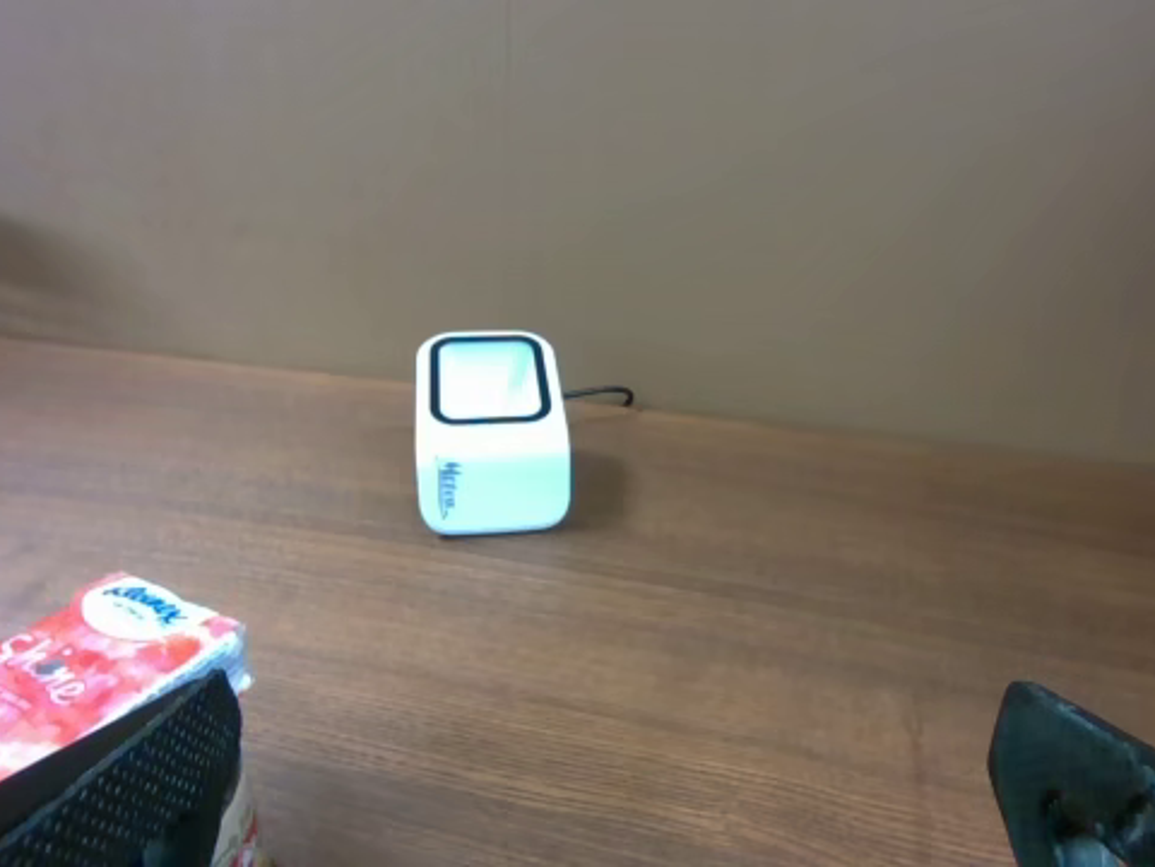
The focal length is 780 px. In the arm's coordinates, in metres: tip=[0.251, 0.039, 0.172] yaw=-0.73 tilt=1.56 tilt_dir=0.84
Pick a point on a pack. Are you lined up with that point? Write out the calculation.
Pack: at (66, 682)
Going straight down, the gripper lands: below the picture
Offset right in the picture ≈ -0.137 m
Offset up in the picture ≈ 0.078 m
Picture right, in the arm's axes = (cos(yaw), sin(yaw)) = (cos(-0.73), sin(-0.73)) = (0.745, -0.667)
Picture up, in the arm's axes = (-sin(yaw), cos(yaw)) = (0.667, 0.745)
Move = offset right × picture right + offset up × picture up = -0.137 × (0.745, -0.667) + 0.078 × (0.667, 0.745) = (-0.050, 0.149) m
New position = tip + move = (0.251, 0.039) + (-0.050, 0.149) = (0.201, 0.188) m
Length of the move = √((-0.050)² + 0.149²) = 0.157 m
Lined up (within 0.02 m)? 0.157 ≥ 0.02, so no
